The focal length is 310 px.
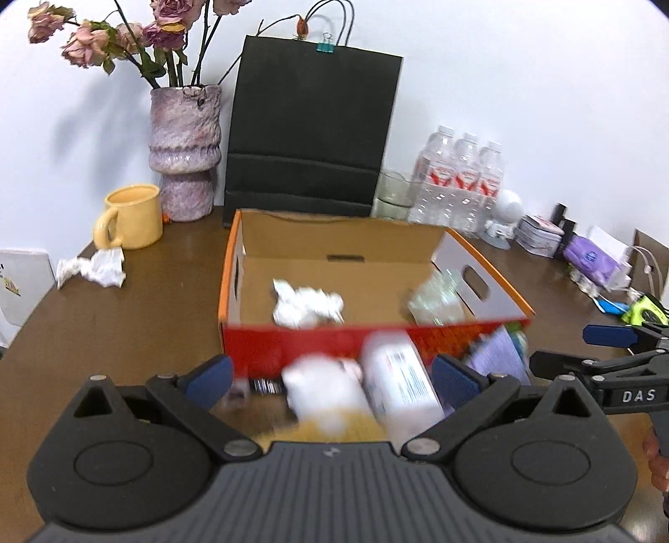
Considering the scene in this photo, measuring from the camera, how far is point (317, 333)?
25.2 centimetres

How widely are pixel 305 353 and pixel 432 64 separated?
588 millimetres

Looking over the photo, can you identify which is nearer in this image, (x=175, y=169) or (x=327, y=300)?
(x=327, y=300)

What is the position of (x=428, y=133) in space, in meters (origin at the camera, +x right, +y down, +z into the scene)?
(0.199, -0.309, 0.577)

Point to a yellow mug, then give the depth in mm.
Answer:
[134, 217], 390 mm

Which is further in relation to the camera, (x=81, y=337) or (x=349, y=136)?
(x=349, y=136)

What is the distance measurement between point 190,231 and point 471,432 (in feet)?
1.705

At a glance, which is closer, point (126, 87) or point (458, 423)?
point (458, 423)

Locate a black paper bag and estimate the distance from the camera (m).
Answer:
[309,125], 0.450 m

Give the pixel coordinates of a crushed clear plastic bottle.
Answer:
(436, 298)

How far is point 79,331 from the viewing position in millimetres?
265

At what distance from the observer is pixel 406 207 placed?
59.1 centimetres

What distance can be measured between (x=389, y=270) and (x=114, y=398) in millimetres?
435

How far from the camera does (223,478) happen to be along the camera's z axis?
4.8cm

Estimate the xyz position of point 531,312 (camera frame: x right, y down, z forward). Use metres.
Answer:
(0.228, 0.036, 0.307)

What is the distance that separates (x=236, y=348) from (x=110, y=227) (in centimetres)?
33.2

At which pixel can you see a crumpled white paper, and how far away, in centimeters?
(305,306), 32.4 centimeters

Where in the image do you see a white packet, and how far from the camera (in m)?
[401, 384], 0.215 m

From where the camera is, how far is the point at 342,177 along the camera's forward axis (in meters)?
0.500

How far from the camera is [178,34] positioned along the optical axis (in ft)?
0.901

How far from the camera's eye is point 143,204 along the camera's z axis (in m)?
0.391

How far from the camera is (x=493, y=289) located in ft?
1.235
